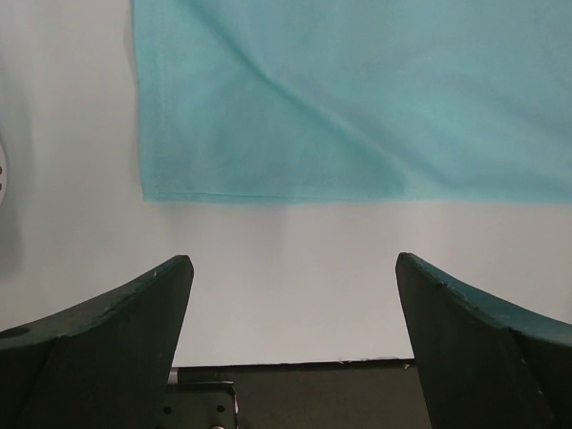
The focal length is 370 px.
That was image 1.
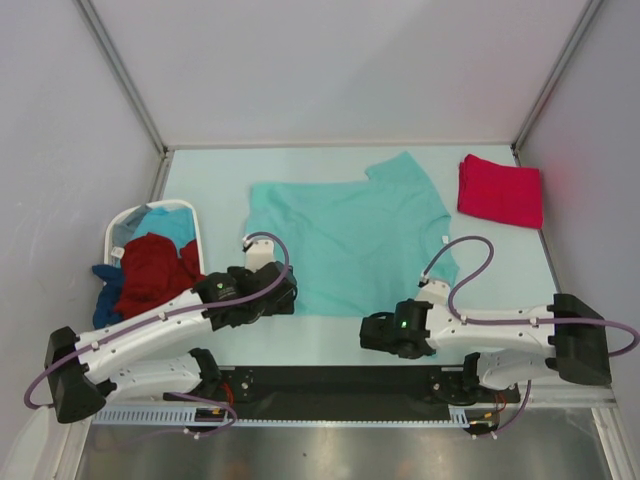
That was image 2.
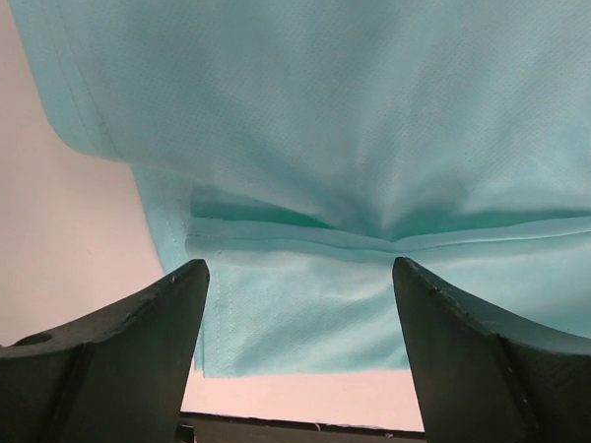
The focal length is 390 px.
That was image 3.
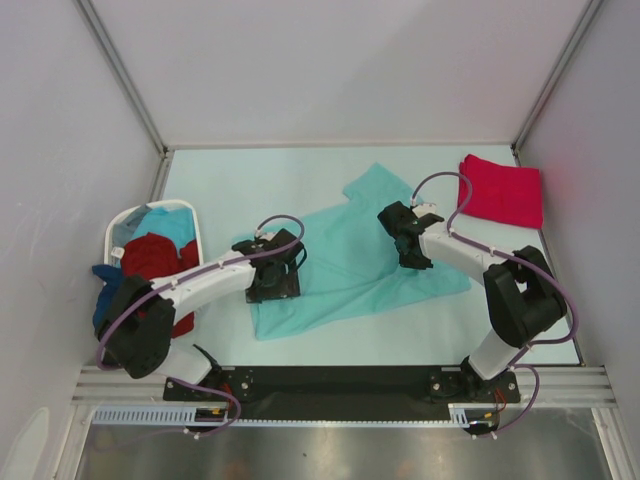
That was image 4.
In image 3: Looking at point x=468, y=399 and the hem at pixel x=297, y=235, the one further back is the hem at pixel x=297, y=235.
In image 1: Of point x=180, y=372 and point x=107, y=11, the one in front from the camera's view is point x=107, y=11.
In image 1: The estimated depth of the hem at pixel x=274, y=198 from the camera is 0.259 metres.
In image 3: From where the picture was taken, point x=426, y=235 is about 0.176 metres away.
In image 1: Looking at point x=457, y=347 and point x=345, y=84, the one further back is point x=345, y=84.
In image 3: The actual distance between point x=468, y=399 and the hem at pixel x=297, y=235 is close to 0.105 metres.
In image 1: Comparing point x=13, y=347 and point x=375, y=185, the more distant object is point x=375, y=185.
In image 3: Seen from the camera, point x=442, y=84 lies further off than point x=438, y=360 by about 0.042 metres.
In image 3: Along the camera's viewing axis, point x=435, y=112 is 0.148 metres out.
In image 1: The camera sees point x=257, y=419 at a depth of 0.290 metres.
